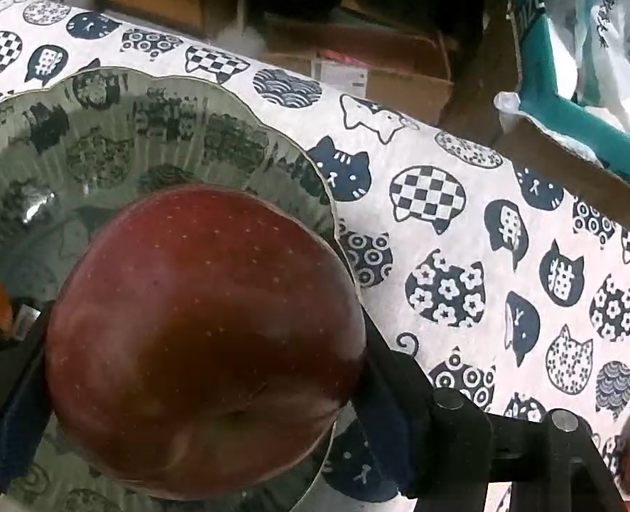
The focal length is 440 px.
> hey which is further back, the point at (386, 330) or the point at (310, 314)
the point at (386, 330)
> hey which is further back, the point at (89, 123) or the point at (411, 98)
the point at (411, 98)
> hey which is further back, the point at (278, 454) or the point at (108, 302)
the point at (278, 454)
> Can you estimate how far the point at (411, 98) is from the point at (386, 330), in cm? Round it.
45 cm
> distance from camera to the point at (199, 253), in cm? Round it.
7 cm
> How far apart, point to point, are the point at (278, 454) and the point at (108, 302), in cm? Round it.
5 cm
